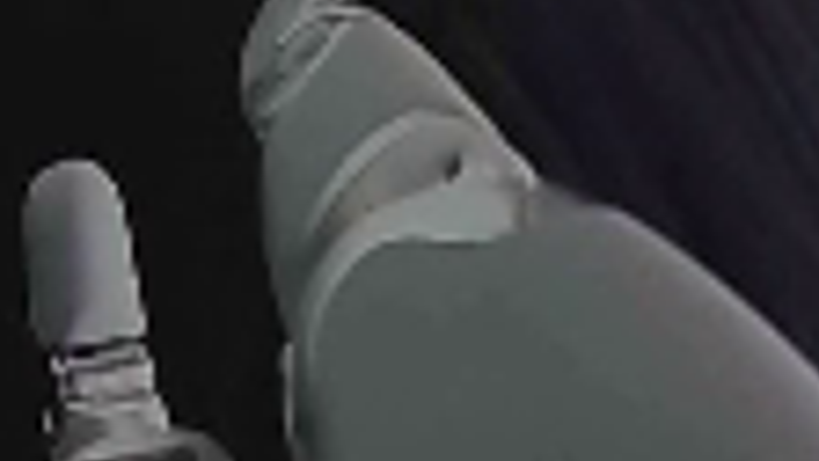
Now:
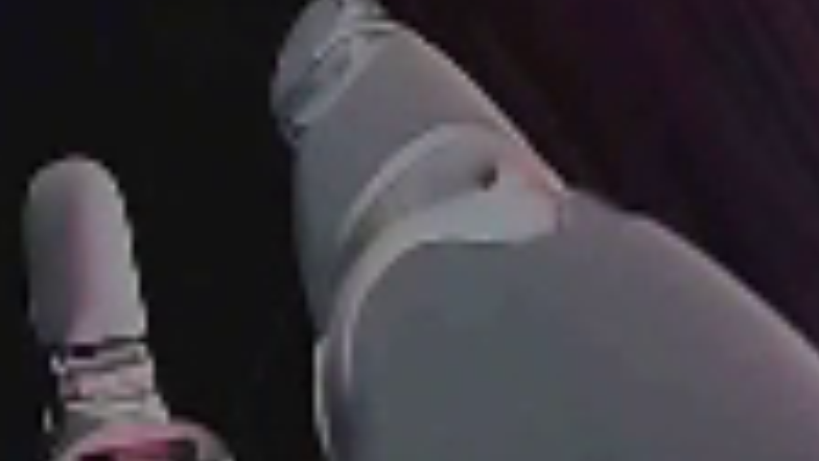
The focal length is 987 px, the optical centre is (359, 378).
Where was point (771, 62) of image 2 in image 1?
[755, 61]
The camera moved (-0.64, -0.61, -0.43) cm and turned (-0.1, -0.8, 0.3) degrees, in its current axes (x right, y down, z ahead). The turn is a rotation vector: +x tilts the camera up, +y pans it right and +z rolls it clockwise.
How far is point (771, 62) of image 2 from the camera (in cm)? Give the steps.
Same point in image 1: (755, 61)
Lens distortion: too large to triangulate
Depth by eye: about 151.0 cm
